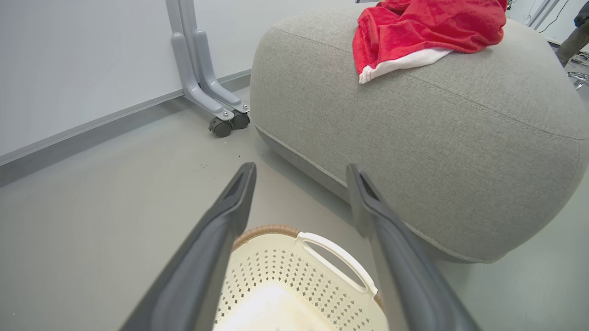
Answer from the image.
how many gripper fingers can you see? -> There are two gripper fingers in view.
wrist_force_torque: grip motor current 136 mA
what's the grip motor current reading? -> 136 mA
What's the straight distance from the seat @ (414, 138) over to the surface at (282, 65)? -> 10 inches
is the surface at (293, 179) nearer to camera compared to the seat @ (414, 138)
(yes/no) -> No
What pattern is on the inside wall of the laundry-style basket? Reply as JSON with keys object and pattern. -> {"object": "basket", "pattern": "rows of small round holes"}
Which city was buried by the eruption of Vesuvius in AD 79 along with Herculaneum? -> Pompeii was buried along with Herculaneum in that eruption.
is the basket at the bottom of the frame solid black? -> No, the basket is cream-coloured.
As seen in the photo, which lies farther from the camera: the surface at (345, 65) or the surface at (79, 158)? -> The surface at (79, 158)
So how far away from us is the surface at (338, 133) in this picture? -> 15 inches
